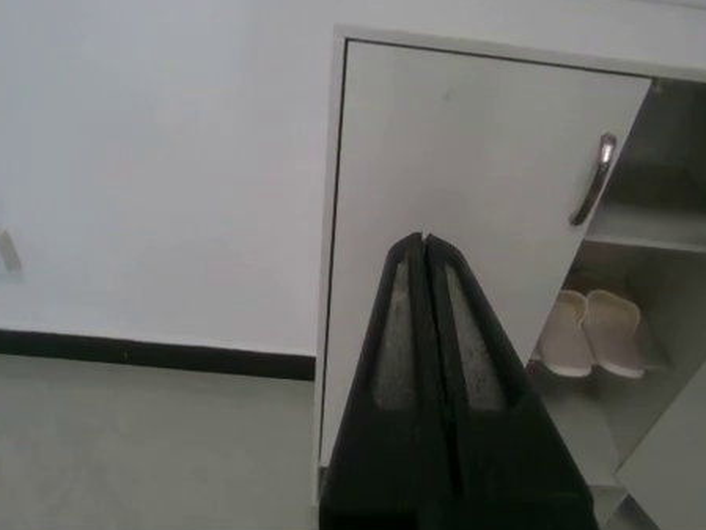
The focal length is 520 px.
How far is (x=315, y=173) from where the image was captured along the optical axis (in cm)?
74.0

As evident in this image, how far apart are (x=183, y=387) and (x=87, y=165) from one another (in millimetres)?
446

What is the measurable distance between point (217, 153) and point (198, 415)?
1.622 feet

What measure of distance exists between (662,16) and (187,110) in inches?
22.54

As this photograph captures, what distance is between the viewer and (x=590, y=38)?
40.3cm

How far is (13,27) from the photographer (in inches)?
25.68

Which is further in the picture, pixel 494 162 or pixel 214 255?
pixel 214 255

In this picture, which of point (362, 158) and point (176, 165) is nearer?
point (362, 158)

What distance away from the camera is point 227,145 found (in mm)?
730

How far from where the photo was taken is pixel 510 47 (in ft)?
1.189

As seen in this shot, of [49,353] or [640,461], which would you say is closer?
[640,461]

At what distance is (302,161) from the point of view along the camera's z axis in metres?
0.737

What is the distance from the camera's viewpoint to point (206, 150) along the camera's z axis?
0.736 metres

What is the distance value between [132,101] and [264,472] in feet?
2.028

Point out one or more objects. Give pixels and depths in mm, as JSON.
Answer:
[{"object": "white slippers", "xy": [592, 334], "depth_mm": 707}]

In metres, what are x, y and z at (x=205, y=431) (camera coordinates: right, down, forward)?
(-0.264, 0.299, 0.934)

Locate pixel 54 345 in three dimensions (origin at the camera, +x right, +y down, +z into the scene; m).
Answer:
(-0.564, 0.152, 1.002)

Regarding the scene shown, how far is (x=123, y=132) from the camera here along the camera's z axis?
729 millimetres
